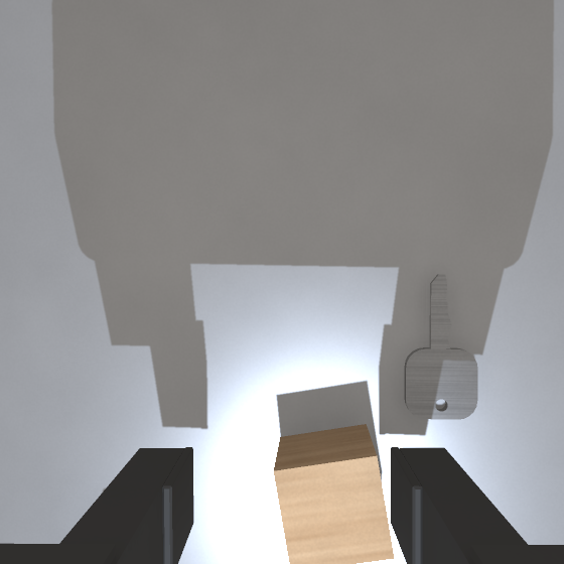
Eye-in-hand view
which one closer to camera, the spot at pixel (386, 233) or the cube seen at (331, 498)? It looks like the cube seen at (331, 498) is nearer.
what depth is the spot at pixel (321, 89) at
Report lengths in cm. Maybe 17.2 cm.
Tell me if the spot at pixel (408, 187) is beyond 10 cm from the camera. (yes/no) Yes
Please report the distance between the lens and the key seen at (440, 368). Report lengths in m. 0.169 m.
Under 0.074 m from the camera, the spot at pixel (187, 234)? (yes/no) No
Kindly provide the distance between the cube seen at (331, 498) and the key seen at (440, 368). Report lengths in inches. They're about 2.2 in apart.
